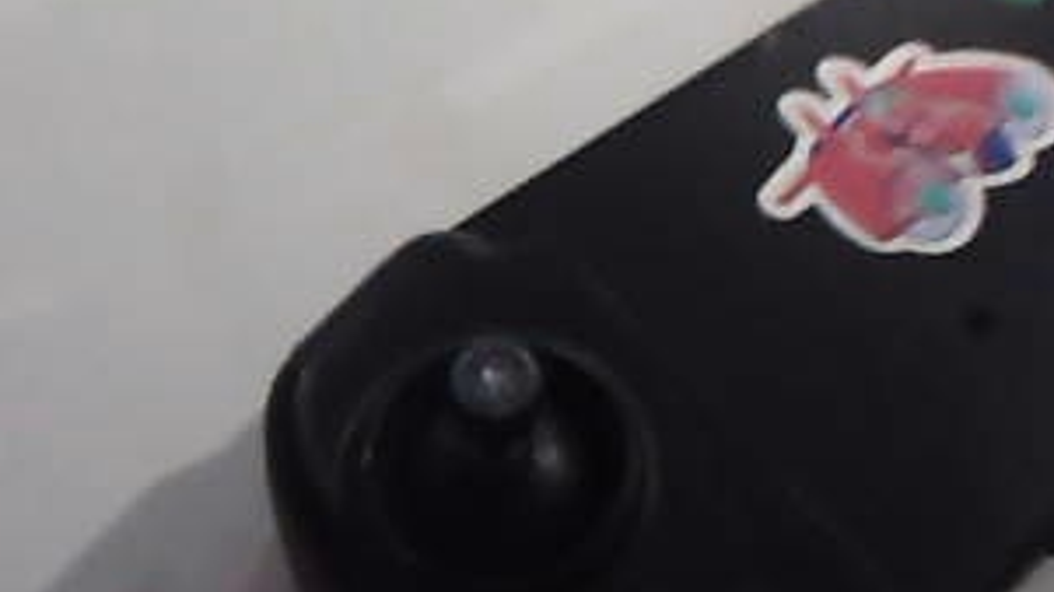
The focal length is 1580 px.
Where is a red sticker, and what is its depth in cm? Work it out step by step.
Pixel: (908, 138)
Edges: (796, 135), (1033, 162)
Size in pixels = √((1033 − 796)² + (162 − 135)²) = 239 px
Physical size ≈ 3.5 cm
Distance = focal length × physical size ÷ size in pixels = 1580 × 3.5 ÷ 239 = 23.1 cm
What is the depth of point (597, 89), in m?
0.26
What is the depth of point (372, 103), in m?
0.24
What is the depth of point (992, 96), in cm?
23.8
